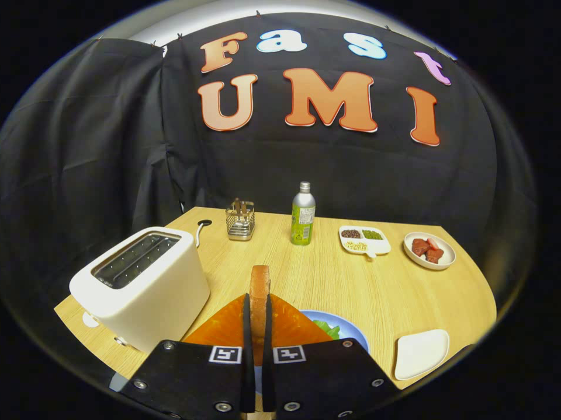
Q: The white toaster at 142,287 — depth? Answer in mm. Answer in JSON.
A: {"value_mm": 154}
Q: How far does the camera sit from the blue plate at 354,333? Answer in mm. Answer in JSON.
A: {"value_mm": 226}
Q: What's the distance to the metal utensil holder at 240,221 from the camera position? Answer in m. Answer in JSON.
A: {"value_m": 0.590}
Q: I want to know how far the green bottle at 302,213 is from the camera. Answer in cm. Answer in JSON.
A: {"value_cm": 52.3}
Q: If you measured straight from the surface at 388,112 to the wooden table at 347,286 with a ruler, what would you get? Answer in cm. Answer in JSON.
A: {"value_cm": 73.3}
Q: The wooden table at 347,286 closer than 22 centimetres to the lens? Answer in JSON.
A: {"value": false}
